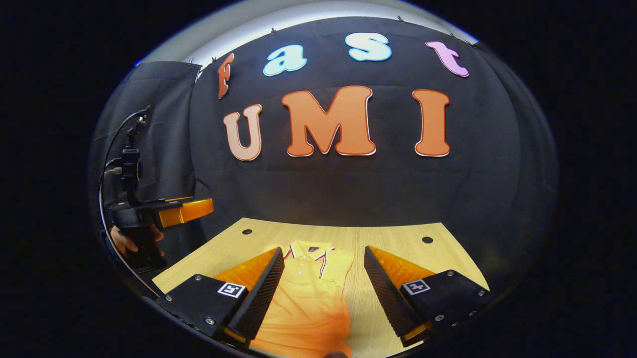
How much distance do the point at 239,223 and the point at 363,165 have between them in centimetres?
68.7

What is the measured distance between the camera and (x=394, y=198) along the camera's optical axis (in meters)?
0.606

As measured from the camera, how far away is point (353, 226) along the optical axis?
69.7cm

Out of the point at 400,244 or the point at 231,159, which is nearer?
the point at 400,244

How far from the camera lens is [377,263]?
4.23 inches

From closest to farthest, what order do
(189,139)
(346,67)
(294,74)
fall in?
1. (346,67)
2. (294,74)
3. (189,139)

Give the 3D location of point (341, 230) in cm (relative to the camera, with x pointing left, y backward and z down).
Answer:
(-9.5, -66.4, 23.3)

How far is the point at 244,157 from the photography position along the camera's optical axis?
0.690 meters

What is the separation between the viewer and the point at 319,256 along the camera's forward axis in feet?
1.607

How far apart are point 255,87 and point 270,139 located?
0.999ft

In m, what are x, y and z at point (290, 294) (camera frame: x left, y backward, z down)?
(0.076, -0.320, 0.333)

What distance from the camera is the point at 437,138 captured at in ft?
1.535

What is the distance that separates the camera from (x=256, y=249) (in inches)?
20.95

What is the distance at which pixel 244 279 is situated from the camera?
0.083 meters

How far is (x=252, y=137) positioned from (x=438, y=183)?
835 mm

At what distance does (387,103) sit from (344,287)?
688 millimetres

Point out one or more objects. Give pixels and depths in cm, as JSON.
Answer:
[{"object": "shirt", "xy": [306, 298], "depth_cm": 30.9}, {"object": "table", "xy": [398, 249], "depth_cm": 48.2}]

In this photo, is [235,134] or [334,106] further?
[235,134]
